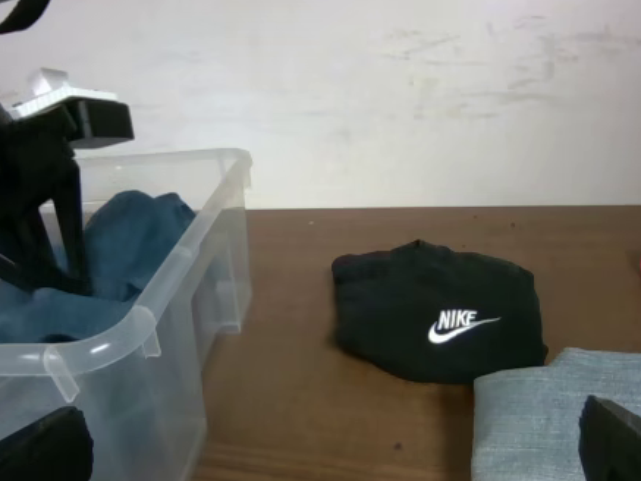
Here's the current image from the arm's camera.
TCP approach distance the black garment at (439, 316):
23.2 cm
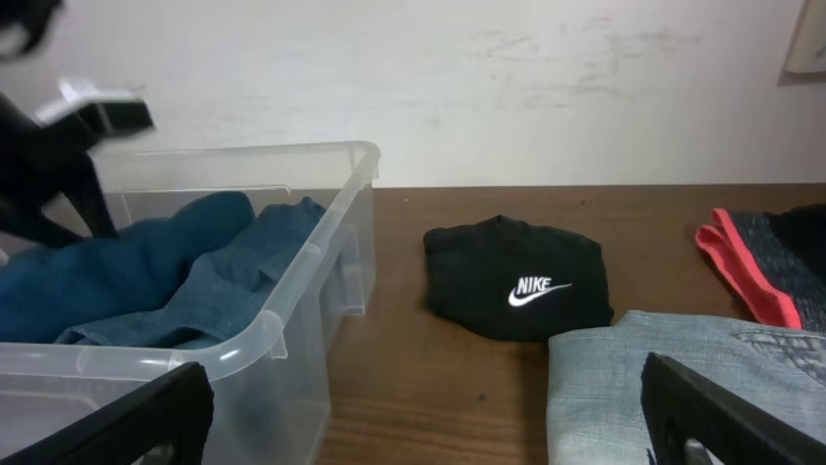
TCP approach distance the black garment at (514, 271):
24.8 cm
